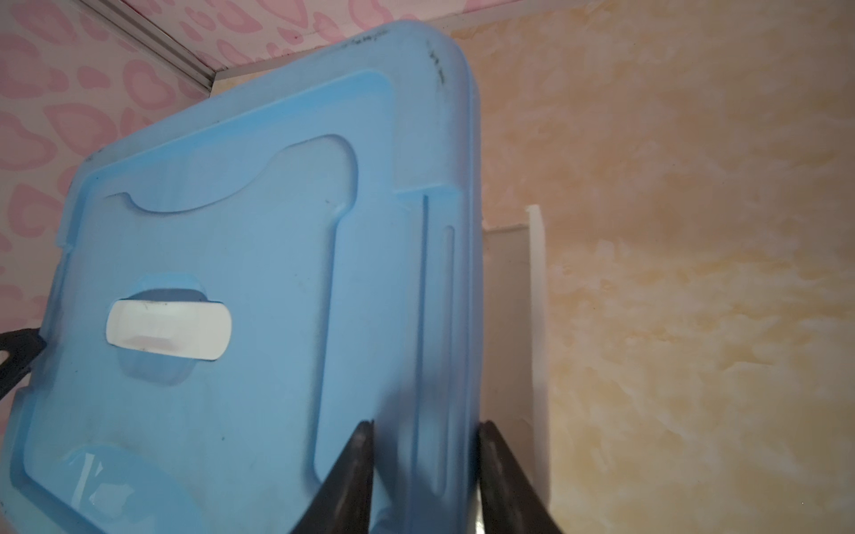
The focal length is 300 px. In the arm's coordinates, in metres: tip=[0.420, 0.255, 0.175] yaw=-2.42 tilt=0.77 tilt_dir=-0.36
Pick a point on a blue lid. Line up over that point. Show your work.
Blue lid: pixel (292, 203)
Going straight down, the gripper lands at: (421, 438)
Offset right in the picture: about -0.063 m
Offset up in the picture: about 0.085 m
Picture right, in the arm's axes = (cos(yaw), sin(yaw)) = (cos(-2.42), sin(-2.42)) = (-0.751, -0.661)
Picture up, in the arm's axes = (-sin(yaw), cos(yaw)) = (0.661, -0.751)
Move = offset right * picture right + offset up * picture up = -0.063 * (-0.751, -0.661) + 0.085 * (0.661, -0.751) = (0.103, -0.022) m
New position = tip + move = (0.420, 0.255) + (0.103, -0.022) = (0.523, 0.233) m
Length of the move = sqrt(0.103^2 + (-0.022)^2) = 0.105 m
Lined up before moving (within 0.02 m)? 0.105 >= 0.02, so no
